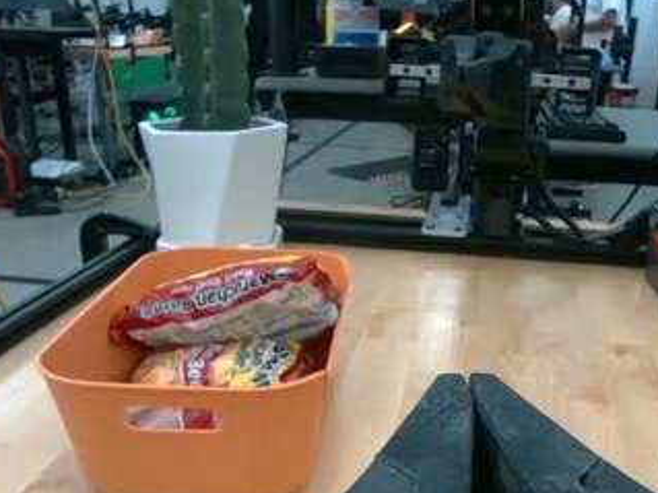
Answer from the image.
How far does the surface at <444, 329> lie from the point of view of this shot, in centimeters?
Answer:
Somewhere near 55.3 cm.
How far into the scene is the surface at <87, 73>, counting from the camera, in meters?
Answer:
It's about 4.975 m away.
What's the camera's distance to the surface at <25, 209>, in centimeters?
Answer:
421.9 cm or so.
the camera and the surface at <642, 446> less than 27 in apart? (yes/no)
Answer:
yes
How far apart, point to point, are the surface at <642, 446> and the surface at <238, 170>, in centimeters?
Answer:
43.1 cm
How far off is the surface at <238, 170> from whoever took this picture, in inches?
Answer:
Looks like 25.7 in.
